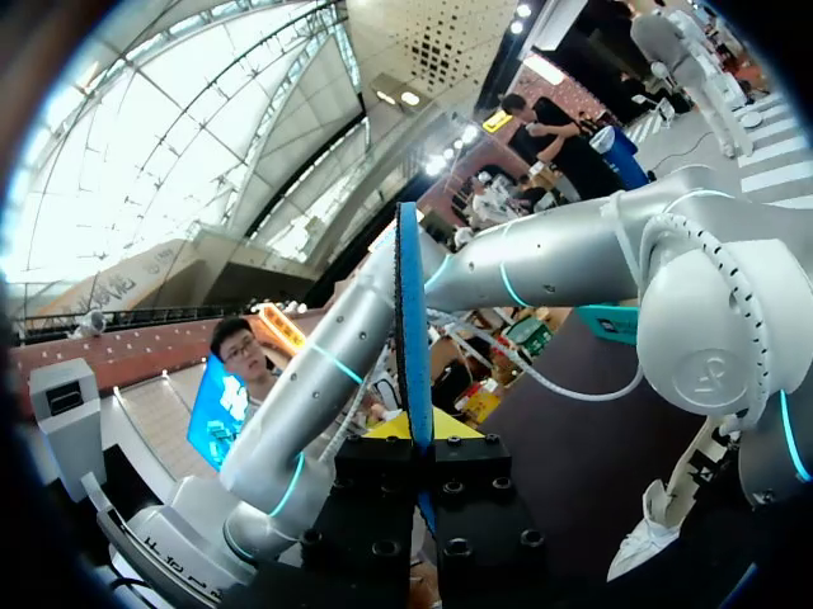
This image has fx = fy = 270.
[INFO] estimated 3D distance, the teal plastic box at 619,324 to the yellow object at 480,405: 148.9 centimeters.
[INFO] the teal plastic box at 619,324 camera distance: 51.1 centimeters.
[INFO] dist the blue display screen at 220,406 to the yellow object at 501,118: 657.6 centimeters.
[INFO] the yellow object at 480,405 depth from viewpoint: 184.8 centimeters.
